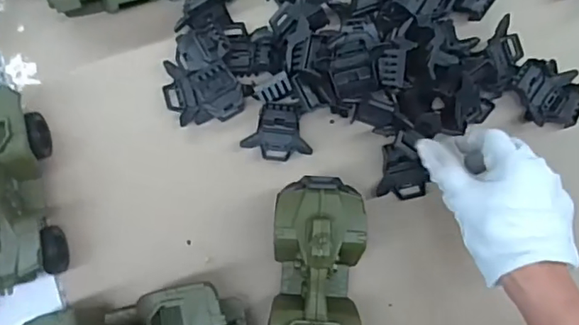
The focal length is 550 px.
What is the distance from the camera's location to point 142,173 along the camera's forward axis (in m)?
0.54

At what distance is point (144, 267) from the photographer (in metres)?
0.52

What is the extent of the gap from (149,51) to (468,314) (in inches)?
15.98

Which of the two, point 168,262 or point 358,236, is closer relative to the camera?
point 358,236

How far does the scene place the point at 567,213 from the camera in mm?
427

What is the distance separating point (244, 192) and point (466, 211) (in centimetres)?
21.0

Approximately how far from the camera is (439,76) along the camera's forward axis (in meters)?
0.53

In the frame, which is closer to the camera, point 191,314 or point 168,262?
point 191,314

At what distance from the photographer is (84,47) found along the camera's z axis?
22.04 inches

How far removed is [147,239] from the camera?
1.728ft

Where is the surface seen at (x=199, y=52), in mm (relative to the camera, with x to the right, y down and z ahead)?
(-89, -107, 535)

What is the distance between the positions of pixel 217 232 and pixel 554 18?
41.4 cm

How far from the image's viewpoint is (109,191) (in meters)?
0.53

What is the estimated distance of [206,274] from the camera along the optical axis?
52.2 cm

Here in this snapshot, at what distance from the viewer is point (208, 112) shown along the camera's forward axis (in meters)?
0.54

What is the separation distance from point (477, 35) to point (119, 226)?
41.1 cm

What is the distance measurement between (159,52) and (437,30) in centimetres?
27.3

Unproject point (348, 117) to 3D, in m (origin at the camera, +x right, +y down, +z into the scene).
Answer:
(0.059, -0.045, 0.546)

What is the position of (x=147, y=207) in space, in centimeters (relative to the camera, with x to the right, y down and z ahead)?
(-14.0, 4.4, 53.2)

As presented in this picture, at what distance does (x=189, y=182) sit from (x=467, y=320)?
29.9 cm
